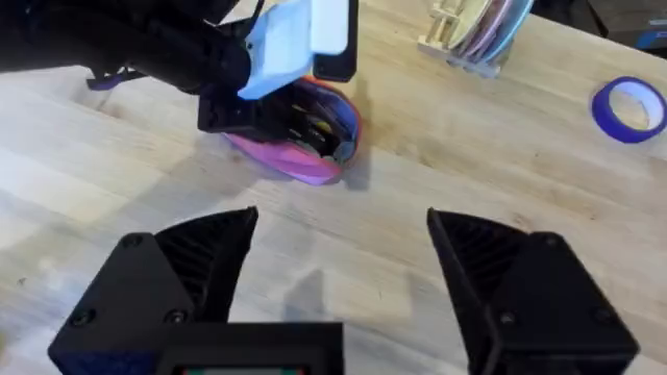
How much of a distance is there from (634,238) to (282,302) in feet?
1.526

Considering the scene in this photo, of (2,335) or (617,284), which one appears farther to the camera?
(617,284)

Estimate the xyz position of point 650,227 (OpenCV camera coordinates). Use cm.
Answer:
(41.9, 6.1, 51.0)

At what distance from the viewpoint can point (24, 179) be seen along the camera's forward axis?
475 mm

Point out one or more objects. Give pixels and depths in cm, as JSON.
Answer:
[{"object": "tabletop", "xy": [401, 224], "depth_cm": 48.9}, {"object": "bag", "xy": [297, 151], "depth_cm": 45.7}]

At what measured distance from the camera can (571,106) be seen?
56.1 cm

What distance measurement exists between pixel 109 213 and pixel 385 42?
17.50 inches

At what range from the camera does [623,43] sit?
166.3 centimetres

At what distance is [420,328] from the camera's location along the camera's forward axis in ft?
1.481

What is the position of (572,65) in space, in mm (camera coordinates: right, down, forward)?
(360, -180, 585)

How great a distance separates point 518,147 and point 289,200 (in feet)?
1.073

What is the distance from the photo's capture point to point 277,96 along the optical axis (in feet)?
1.222

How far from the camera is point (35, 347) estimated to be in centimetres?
41.8

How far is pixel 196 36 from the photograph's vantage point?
27.9 centimetres

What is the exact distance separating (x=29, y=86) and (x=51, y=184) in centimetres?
15.0

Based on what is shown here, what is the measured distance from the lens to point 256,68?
30.6 cm

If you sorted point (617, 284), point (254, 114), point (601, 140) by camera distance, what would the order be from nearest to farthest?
point (254, 114)
point (617, 284)
point (601, 140)

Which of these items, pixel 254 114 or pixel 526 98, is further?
pixel 526 98
